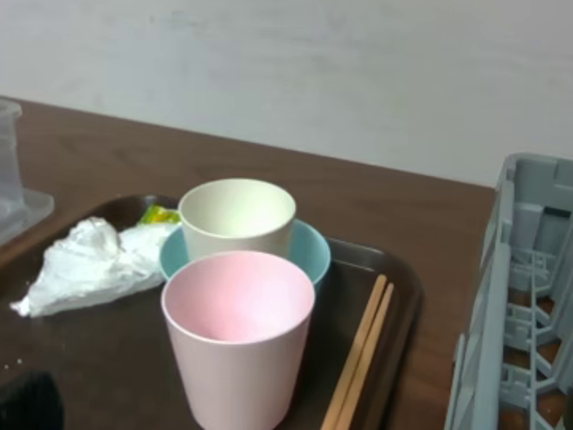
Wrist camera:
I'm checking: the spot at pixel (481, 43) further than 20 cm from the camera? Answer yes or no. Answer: Yes
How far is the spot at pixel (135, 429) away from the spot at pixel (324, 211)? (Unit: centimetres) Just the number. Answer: 29.4
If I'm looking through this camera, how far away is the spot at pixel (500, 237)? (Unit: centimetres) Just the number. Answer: 29.2
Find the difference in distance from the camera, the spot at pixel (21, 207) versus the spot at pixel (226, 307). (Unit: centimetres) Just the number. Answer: 19.5
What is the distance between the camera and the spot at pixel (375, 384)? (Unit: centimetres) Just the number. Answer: 31.8
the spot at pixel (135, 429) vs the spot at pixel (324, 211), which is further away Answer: spot at pixel (324, 211)
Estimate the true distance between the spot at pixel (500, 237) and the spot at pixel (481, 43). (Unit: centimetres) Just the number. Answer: 31.9
